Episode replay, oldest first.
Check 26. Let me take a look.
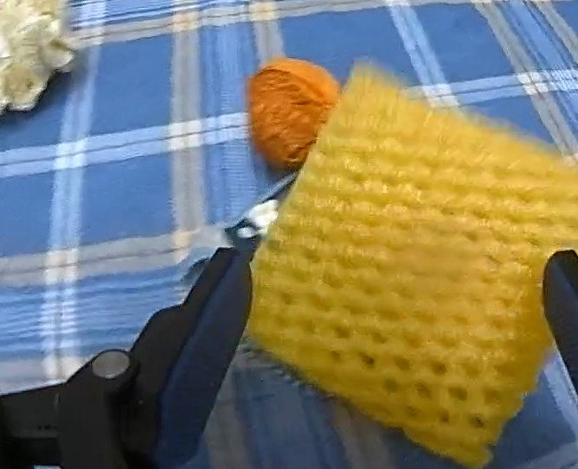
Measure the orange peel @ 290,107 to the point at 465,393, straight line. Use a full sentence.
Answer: The segment joining the orange peel @ 290,107 and the point at 465,393 has a length of 100 millimetres.
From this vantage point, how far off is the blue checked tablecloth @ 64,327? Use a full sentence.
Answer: Measured from the camera, the blue checked tablecloth @ 64,327 is 159 millimetres away.
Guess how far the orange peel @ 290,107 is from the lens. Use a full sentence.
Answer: The distance from the camera to the orange peel @ 290,107 comes out to 165 millimetres.
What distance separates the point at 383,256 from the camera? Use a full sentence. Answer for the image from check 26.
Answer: From the lens, the point at 383,256 is about 120 millimetres away.
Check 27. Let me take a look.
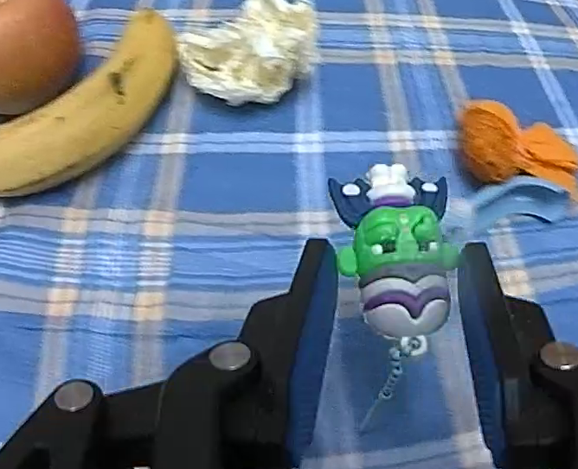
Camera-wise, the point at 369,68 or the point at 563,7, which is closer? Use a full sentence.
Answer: The point at 369,68 and the point at 563,7 differ in depth, and the closer of them is the point at 369,68.
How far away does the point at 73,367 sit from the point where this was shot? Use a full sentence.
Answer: Relative to the camera, the point at 73,367 sits at a depth of 185 millimetres.
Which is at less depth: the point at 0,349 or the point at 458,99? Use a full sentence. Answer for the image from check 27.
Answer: In the depth comparison of the point at 0,349 and the point at 458,99, the closer one is the point at 0,349.
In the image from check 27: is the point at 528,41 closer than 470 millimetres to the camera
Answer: yes
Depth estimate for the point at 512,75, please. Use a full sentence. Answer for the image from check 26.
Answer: Relative to the camera, the point at 512,75 sits at a depth of 213 millimetres.
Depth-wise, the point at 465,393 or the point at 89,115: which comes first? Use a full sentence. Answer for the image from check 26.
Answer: Between the point at 89,115 and the point at 465,393, the nearer to the camera turns out to be the point at 465,393.
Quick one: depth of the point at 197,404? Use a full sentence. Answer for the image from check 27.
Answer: The image puts the point at 197,404 at a depth of 76 millimetres.
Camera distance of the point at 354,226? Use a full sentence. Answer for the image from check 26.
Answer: The point at 354,226 lies at roughly 122 millimetres from the camera.
